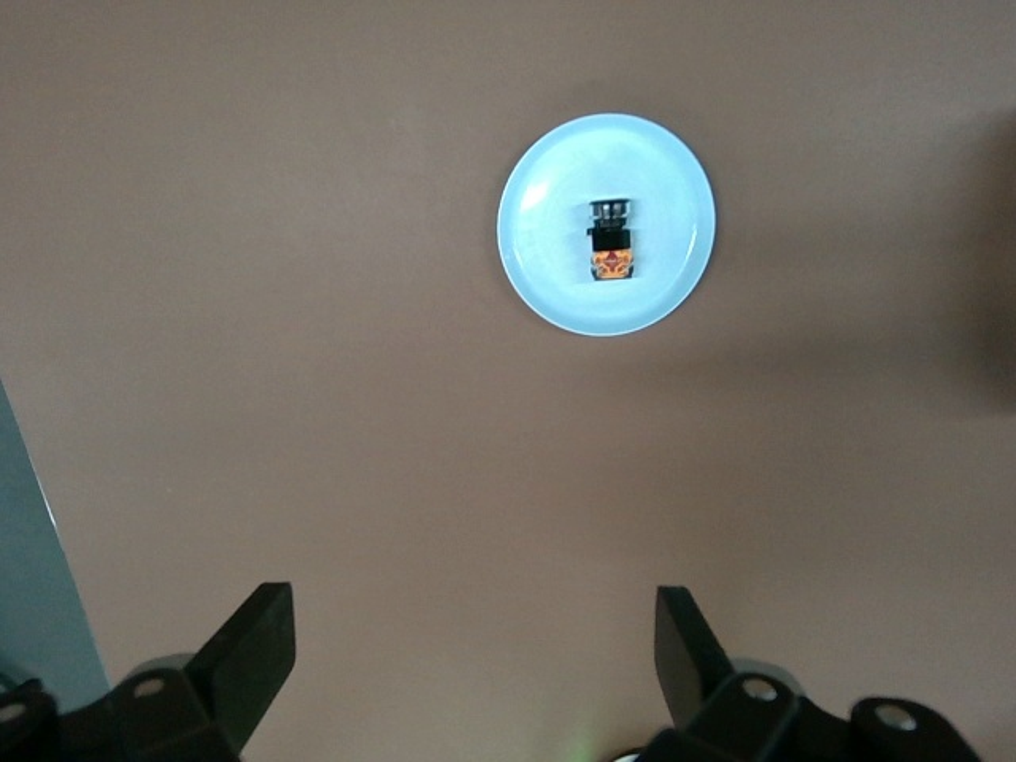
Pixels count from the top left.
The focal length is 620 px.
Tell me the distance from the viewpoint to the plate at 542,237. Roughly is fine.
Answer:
The depth is 22 inches.
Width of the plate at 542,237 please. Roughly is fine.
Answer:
Around 7 inches, I'd say.
